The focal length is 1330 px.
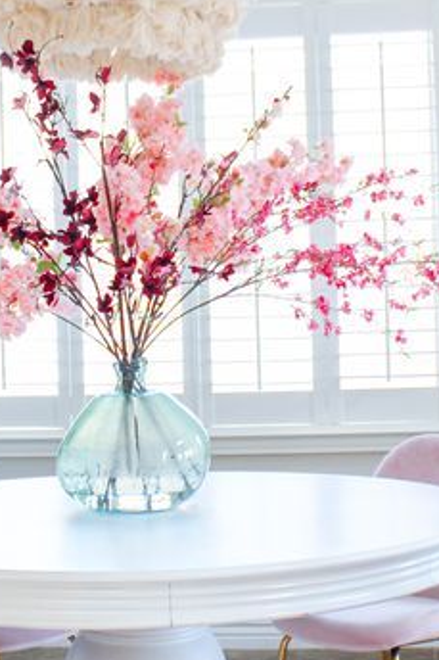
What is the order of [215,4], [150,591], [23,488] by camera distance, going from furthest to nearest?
[23,488], [215,4], [150,591]

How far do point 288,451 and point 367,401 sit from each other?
0.32m

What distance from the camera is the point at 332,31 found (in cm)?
459

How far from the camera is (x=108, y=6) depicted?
8.04ft

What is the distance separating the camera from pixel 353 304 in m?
4.42

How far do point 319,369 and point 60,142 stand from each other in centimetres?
247

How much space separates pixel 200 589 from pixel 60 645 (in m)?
2.72

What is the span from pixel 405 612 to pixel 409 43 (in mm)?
2339

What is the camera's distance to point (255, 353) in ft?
15.0

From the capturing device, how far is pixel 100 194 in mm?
2503

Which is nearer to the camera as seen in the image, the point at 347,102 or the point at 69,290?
the point at 69,290

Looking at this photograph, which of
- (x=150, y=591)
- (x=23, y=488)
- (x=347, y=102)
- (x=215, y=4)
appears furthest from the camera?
(x=347, y=102)

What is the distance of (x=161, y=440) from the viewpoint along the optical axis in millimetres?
2492

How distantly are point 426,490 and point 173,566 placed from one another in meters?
0.92

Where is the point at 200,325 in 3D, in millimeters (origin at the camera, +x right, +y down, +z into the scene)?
(-67, -17, 4598)

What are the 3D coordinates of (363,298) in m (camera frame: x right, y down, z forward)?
(0.48, -0.11, 4.49)

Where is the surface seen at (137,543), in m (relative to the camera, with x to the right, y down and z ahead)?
(-0.14, 0.35, 2.20)

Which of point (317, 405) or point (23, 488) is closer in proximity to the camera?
point (23, 488)

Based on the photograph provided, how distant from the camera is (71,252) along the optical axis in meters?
2.20

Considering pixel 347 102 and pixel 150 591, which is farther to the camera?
pixel 347 102

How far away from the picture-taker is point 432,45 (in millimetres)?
4578

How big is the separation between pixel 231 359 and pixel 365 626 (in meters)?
1.87

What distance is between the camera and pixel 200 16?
8.28ft
